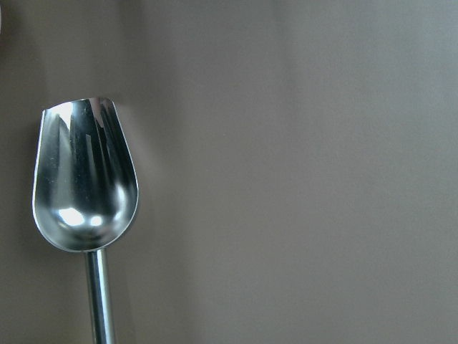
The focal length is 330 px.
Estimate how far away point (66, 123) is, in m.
0.320
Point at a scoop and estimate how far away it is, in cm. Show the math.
Location: (84, 201)
Edges: (34, 215), (130, 223)
Size in pixels = √((130 − 34)² + (223 − 215)²) = 96 px
Real size ≈ 8.6 cm
Depth = focal length × real size ÷ size in pixels = 330 × 8.6 ÷ 96 = 29.6 cm
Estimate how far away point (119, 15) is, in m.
0.331
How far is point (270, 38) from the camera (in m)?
0.331
